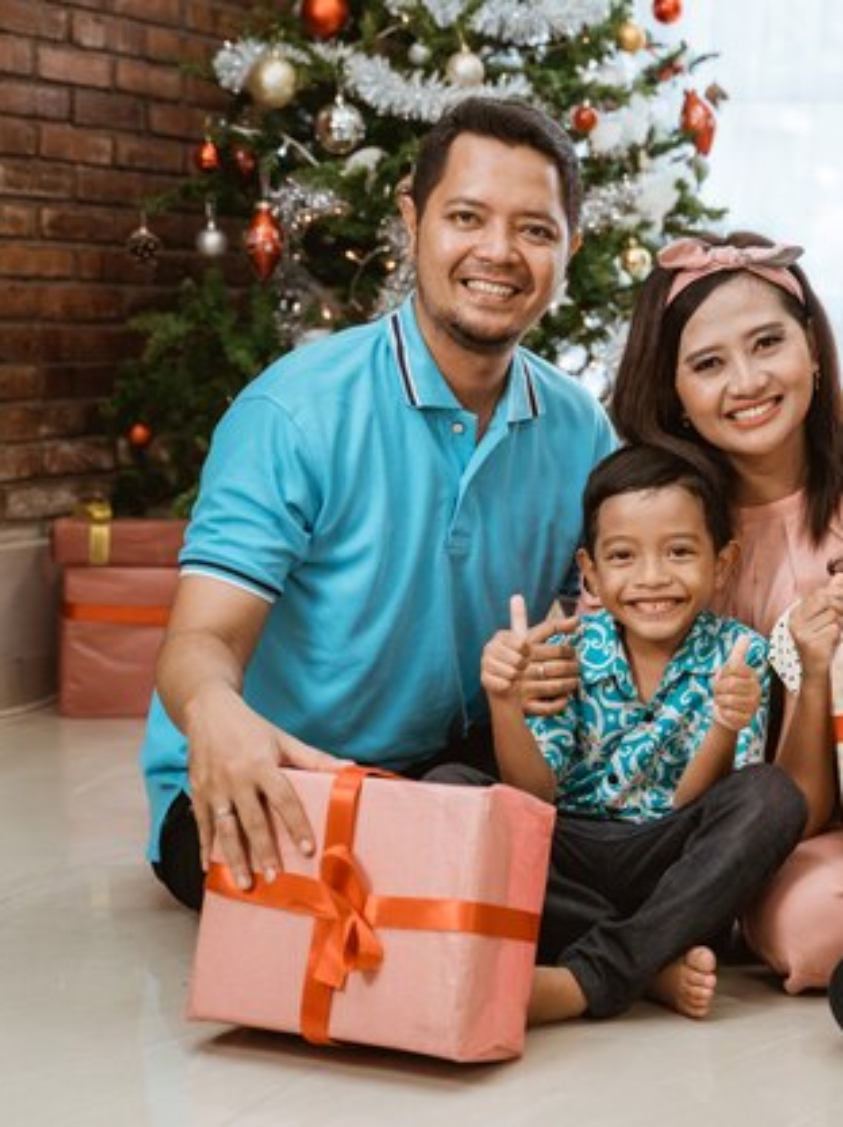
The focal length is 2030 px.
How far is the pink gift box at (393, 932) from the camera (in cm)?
201.2
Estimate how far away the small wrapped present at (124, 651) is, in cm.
403.9
